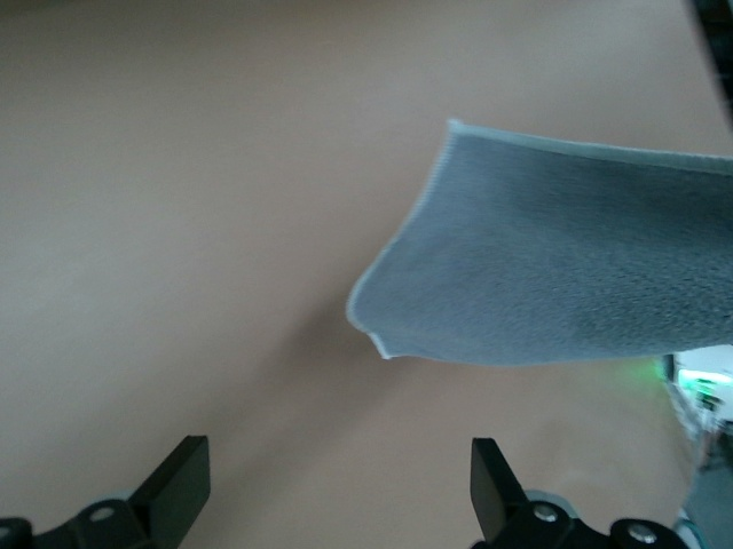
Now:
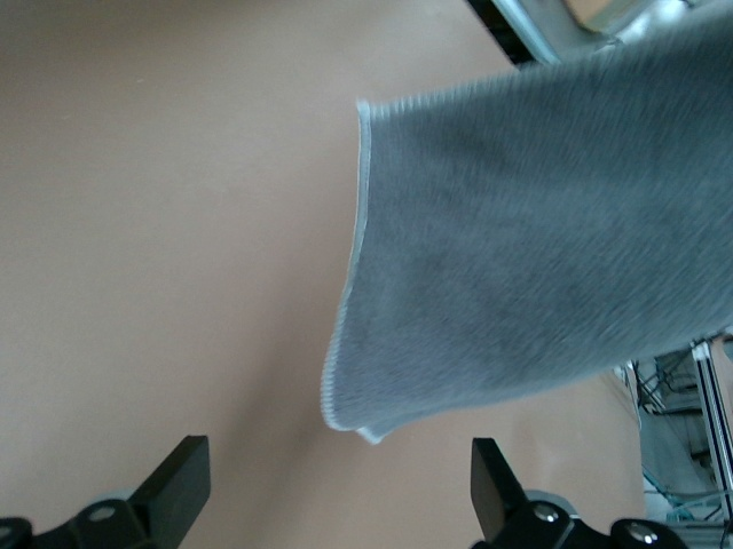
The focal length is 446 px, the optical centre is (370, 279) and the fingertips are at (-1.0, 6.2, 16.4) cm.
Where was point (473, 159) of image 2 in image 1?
[513, 186]
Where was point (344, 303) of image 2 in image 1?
[386, 247]
